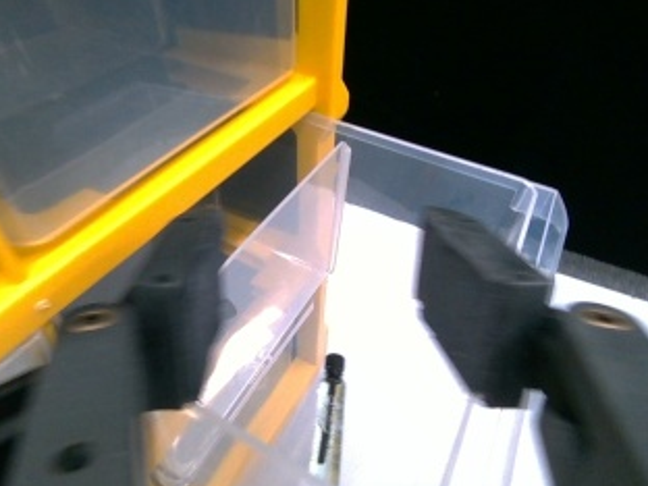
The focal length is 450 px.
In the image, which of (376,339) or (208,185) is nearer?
(208,185)

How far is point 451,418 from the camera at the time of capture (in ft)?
0.990

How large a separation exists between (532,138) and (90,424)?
107.5cm

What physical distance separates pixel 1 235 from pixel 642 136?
1.103 m

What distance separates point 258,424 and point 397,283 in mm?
173

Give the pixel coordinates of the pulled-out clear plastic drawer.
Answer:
(430, 202)

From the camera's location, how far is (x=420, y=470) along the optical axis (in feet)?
0.906

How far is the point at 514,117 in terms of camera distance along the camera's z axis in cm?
97.2

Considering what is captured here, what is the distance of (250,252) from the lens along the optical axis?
0.405 ft

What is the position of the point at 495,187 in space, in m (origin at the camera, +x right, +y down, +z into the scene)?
(0.057, -0.018, 0.154)

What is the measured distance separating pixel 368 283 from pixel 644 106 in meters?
0.810

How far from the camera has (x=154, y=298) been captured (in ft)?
0.243

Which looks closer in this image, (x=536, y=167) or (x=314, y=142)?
(x=314, y=142)

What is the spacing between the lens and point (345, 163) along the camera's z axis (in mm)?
177

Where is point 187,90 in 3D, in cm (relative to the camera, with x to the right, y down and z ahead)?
(-3.6, -4.1, 11.7)

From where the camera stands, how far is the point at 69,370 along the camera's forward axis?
5.8cm

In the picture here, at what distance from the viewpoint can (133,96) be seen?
4.03 inches

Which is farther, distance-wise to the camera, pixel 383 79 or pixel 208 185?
pixel 383 79
